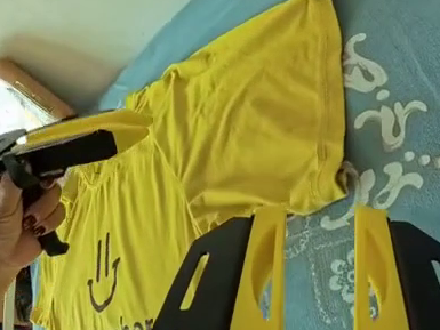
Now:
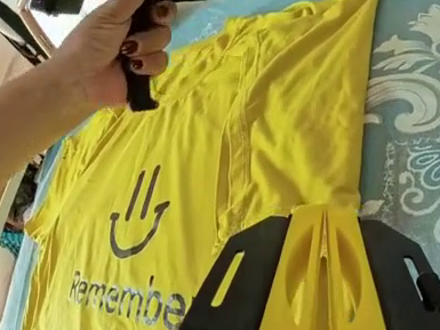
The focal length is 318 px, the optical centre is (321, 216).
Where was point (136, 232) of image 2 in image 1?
[105, 288]
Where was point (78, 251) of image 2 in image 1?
[73, 319]
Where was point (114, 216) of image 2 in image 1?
[90, 282]
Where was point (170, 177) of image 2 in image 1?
[116, 238]
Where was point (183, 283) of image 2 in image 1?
[139, 314]
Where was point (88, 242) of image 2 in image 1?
[78, 309]
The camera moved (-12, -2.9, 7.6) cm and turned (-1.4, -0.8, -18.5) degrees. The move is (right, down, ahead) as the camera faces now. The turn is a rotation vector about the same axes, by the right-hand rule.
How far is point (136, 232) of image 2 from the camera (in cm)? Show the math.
Same point in image 1: (105, 288)
Lens distortion: too large to triangulate
Estimated depth ≈ 35.9 cm
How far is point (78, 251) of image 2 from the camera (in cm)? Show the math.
Same point in image 1: (73, 319)
Lens distortion: too large to triangulate
Estimated depth ≈ 42.4 cm
